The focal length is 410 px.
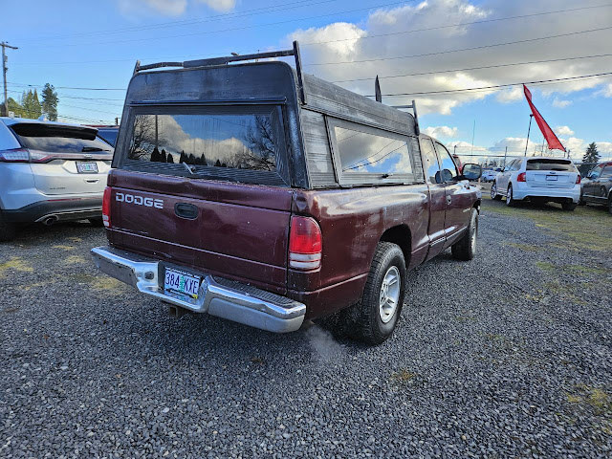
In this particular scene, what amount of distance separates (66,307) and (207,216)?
6.54ft

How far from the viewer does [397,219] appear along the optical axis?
3.31 meters

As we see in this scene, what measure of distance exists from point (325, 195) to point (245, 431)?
1.40 meters

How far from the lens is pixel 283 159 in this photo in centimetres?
254

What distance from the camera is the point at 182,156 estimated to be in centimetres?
294

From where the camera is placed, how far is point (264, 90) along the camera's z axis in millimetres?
2602

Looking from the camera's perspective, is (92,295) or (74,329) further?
(92,295)

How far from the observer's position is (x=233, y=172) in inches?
105

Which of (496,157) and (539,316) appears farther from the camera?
(496,157)

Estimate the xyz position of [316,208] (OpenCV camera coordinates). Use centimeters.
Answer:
(6, -12, 240)

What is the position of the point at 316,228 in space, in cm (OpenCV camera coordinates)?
(6, -1, 239)

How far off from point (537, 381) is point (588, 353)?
78cm

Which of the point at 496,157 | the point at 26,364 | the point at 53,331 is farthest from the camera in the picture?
the point at 496,157

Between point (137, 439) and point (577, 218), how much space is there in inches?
481

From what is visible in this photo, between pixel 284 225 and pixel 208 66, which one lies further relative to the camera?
pixel 208 66

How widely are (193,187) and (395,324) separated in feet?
6.51

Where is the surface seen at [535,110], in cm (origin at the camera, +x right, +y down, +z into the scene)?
(1554, -808, 2770)

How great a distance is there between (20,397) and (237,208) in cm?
166

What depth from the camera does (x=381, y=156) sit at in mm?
3512

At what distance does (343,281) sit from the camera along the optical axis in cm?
272

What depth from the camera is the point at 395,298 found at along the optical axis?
3451 mm

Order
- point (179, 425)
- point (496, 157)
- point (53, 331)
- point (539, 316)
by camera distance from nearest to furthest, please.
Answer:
point (179, 425) < point (53, 331) < point (539, 316) < point (496, 157)

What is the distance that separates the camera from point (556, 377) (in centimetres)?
284
